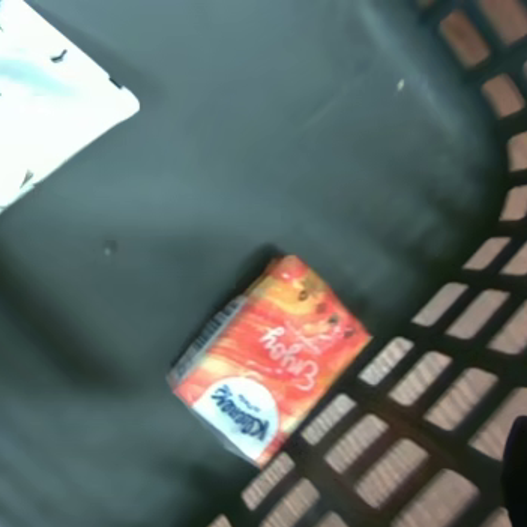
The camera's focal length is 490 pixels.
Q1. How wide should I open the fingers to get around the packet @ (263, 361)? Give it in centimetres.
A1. 7.6

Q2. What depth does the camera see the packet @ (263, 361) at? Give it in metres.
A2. 0.203

